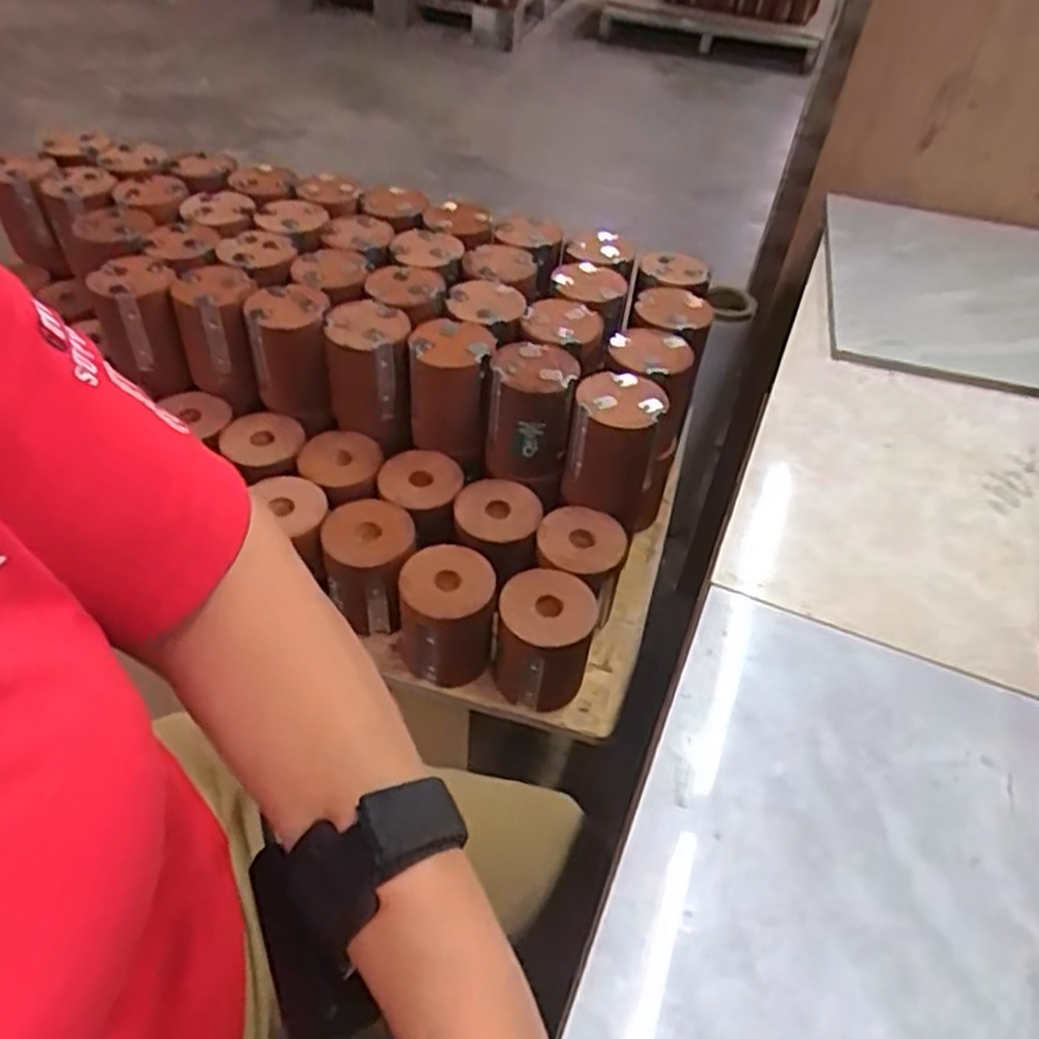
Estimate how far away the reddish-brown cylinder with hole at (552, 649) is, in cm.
69.2
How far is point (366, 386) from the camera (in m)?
0.732
